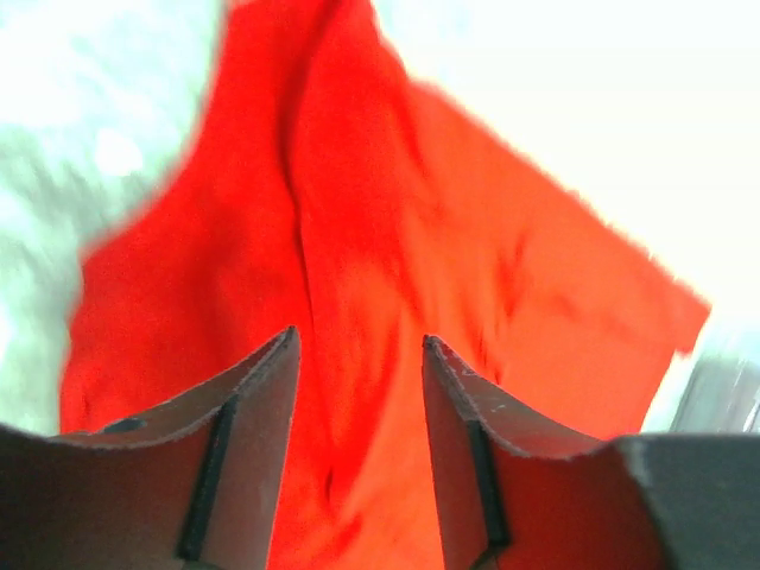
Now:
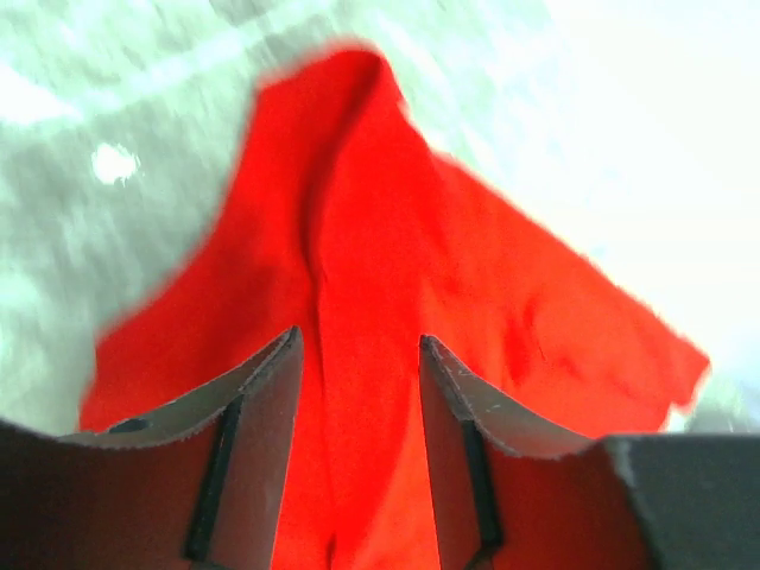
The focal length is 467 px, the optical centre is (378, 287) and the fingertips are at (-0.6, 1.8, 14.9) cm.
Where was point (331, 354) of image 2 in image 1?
[318, 281]
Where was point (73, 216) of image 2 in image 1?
[52, 131]
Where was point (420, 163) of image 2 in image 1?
[400, 90]
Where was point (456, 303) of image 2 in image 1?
[443, 234]
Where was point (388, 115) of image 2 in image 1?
[364, 36]
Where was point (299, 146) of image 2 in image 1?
[275, 67]
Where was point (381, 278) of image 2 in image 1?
[365, 207]
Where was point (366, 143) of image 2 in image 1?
[342, 64]
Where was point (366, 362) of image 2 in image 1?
[354, 291]
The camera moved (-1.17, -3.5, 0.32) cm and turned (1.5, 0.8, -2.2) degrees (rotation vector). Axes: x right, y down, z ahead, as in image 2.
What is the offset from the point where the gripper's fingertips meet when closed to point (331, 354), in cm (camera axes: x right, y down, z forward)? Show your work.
Same point in image 1: (318, 281)
Lens distortion: small
With the camera's turn undone = (318, 281) rotated by (-1.5, -0.8, 2.2) degrees = (311, 291)
Disparity in y = 291 - 354 = -63 px
Pixels from centre = 291 - 287 = 4 px
Depth = (focal length * move down - pixels from centre * move ahead) / disparity = (467 * (-3.5) - 4 * 0.32) / (-63) = (-1634.5 - 1.28) / (-63) = -1635.78 / (-63) = 26.0 cm
Right of the camera = (x - centre x) * depth / focal length = (331 - 378) * 26.0 / 467 = -2.6 cm
Down from the camera = (y - centre y) * depth / focal length = (354 - 287) * 26.0 / 467 = 3.7 cm
From the fingertips = (right, down, depth) - fingertips = (-2.6, 3.7, 26.0) - (-0.6, 1.8, 14.9) = (-2.0, 1.9, 11.1) cm
Between the fingers? no
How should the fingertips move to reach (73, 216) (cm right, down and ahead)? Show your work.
Same point in image 1: (52, 131)
Lens distortion: small
With the camera's turn undone = (52, 131) rotated by (-1.5, -0.8, 2.2) degrees = (51, 131)
Disparity in y = 131 - 216 = -85 px
Pixels from centre = 131 - 287 = -156 px
Depth = (focal length * move down - pixels from centre * move ahead) / disparity = (467 * (-3.5) - (-156) * 0.32) / (-85) = (-1634.5 - (-49.92)) / (-85) = -1584.58 / (-85) = 18.6 cm
Right of the camera ≈ -12.3 cm
Down from the camera ≈ -2.9 cm
From the fingertips = (right, down, depth) - fingertips = (-12.3, -2.9, 18.6) - (-0.6, 1.8, 14.9) = (-11.7, -4.7, 3.7) cm
Between the fingers? no
